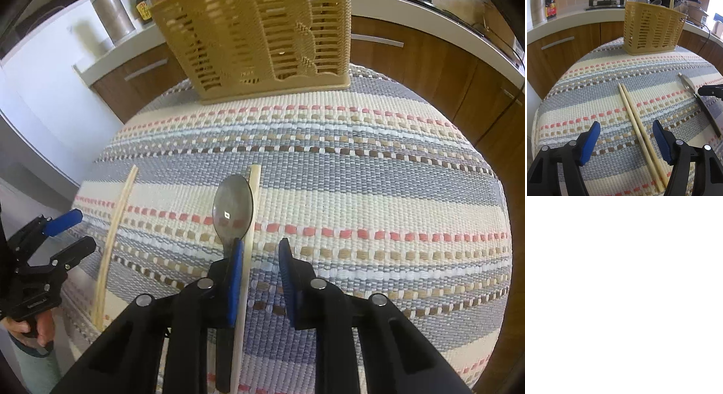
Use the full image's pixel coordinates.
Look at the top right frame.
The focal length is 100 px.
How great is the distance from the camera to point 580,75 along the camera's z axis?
204 mm

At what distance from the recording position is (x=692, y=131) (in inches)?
5.72

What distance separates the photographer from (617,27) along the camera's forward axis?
339 millimetres

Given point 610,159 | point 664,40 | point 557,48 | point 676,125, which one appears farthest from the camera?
point 557,48

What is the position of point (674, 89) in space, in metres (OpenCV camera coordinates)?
(0.105, -0.017, 0.197)

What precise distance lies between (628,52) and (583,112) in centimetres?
19.4

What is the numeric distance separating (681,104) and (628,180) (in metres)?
0.162

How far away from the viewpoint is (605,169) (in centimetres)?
11.1

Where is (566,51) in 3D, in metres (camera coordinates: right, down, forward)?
(-0.237, -0.186, 0.332)

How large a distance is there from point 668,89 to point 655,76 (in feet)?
0.142

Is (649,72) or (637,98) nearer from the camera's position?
(637,98)

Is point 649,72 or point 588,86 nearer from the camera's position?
point 588,86

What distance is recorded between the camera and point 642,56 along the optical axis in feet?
0.849

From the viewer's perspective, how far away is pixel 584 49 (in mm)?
365

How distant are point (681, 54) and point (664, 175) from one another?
1.164 feet

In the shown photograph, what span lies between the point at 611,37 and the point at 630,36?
192 millimetres

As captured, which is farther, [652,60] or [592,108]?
[652,60]

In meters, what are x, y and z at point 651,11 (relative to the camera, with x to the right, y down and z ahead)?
(0.057, -0.191, 0.159)

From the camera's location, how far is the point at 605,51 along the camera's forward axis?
26.4 centimetres

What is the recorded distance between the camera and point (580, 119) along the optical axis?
15.0 cm

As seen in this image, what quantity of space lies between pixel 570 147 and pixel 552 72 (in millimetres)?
447

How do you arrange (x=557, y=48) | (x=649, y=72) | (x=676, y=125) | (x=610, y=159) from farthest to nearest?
1. (x=557, y=48)
2. (x=649, y=72)
3. (x=676, y=125)
4. (x=610, y=159)

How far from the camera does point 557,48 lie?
0.980ft
